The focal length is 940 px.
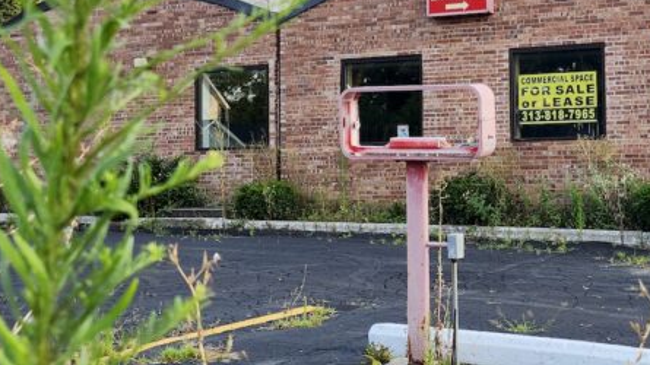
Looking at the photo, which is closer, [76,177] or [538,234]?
[76,177]

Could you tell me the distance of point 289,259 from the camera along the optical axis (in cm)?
1222

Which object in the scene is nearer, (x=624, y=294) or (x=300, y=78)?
(x=624, y=294)

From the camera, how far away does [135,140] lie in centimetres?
94

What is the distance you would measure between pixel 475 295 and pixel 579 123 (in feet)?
24.1

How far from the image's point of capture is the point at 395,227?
15.0 meters

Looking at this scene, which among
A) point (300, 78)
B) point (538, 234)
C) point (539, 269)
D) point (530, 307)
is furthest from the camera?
point (300, 78)

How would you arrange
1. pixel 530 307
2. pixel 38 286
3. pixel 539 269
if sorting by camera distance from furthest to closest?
pixel 539 269 → pixel 530 307 → pixel 38 286

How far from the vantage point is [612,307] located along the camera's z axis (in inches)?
312

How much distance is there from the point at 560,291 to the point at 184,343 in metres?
4.04

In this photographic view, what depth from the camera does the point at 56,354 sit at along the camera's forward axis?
93 centimetres

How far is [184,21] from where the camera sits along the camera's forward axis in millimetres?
18849

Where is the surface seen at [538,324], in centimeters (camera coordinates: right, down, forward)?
(161, 108, 703)

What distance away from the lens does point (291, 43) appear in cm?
1787

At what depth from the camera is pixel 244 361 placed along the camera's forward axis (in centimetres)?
597

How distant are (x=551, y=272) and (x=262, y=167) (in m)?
8.41

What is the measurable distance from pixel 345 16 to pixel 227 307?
991 centimetres

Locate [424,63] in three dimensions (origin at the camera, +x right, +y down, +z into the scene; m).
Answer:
(1.77, -2.12, 16.56)

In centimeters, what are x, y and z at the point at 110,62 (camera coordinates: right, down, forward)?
(-22, -13, 101)

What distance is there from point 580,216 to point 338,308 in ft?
22.0

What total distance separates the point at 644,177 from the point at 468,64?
11.9 ft

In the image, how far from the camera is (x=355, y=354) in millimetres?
6012

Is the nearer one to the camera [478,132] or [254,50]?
[478,132]
